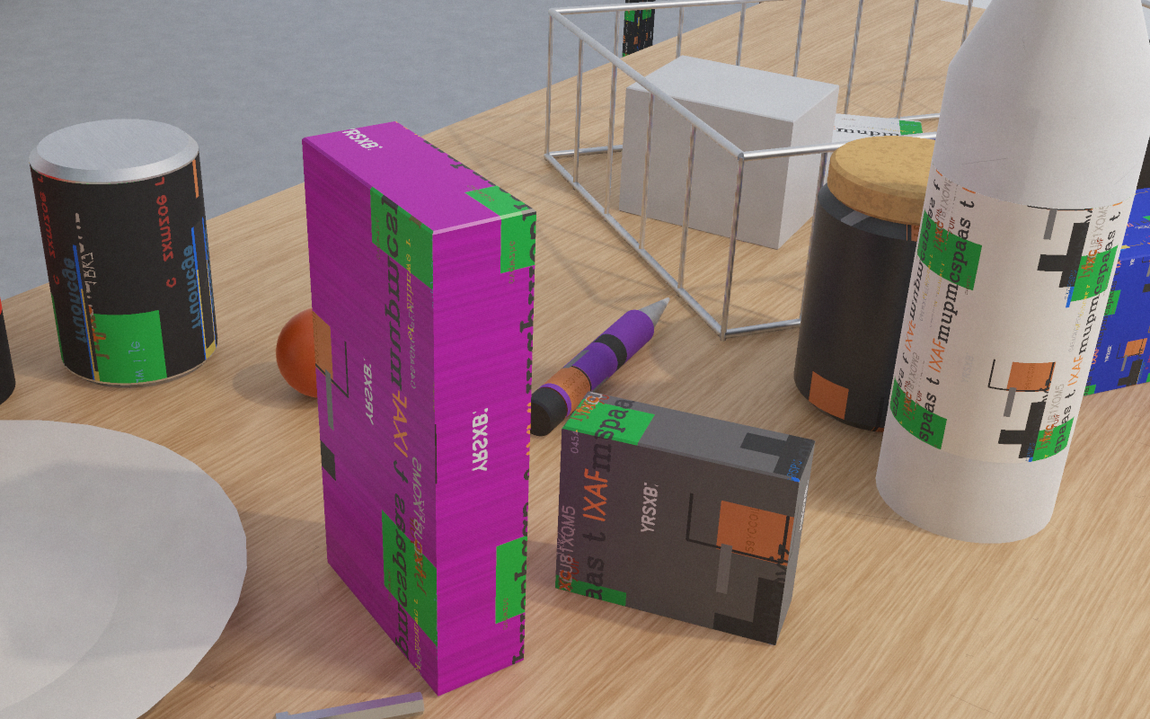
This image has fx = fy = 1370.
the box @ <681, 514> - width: 89 millimeters
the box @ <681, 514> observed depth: 494 millimeters
